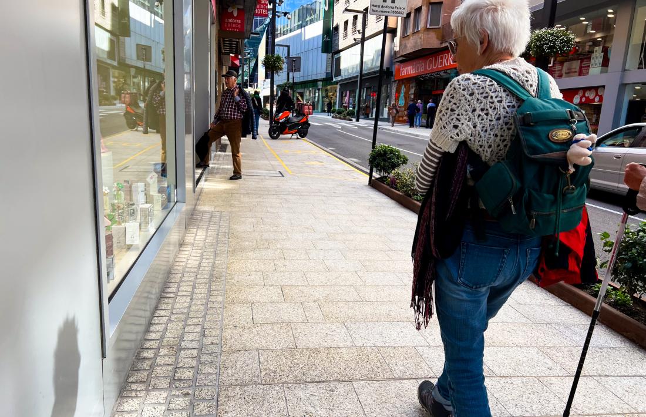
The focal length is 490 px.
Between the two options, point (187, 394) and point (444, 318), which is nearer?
point (444, 318)

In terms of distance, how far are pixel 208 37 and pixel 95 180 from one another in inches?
359

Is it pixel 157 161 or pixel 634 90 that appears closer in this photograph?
pixel 157 161

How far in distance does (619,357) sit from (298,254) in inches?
117

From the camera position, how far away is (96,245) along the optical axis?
217 cm

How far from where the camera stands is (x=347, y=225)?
6551 millimetres

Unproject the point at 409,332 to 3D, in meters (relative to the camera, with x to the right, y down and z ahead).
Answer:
(0.61, 0.89, 3.52)

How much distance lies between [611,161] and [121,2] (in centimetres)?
944

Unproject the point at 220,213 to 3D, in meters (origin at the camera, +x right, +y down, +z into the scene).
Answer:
(-1.40, 0.07, 6.76)

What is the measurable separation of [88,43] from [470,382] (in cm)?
208

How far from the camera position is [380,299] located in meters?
4.11

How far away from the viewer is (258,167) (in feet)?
38.1

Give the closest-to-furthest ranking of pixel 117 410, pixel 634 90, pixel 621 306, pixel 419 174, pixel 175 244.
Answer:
pixel 419 174 < pixel 117 410 < pixel 621 306 < pixel 175 244 < pixel 634 90

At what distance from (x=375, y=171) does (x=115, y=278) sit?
905cm

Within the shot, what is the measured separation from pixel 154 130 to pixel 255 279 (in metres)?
1.67

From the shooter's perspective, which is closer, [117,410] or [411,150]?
[117,410]

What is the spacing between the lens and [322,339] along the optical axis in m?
3.34

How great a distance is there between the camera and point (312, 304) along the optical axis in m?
3.91

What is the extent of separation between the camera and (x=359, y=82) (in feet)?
124

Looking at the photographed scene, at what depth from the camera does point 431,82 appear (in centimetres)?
3816

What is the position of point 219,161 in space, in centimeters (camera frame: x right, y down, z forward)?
(-257, -116, 1227)

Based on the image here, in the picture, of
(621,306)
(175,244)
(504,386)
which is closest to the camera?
(504,386)

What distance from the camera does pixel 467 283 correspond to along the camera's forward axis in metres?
1.91
